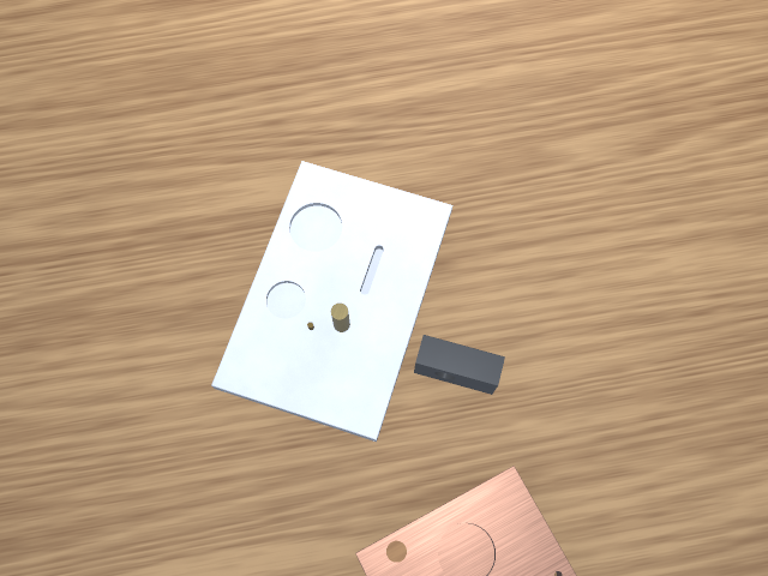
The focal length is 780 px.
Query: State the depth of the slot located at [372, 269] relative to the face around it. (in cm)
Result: Approximately 0.8 cm.
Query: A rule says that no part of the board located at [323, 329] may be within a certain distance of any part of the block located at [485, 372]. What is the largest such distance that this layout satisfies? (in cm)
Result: Approximately 1.0 cm.
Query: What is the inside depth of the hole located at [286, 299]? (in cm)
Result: Approximately 0.5 cm.
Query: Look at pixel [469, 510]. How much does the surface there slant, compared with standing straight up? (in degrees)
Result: Approximately 90°.
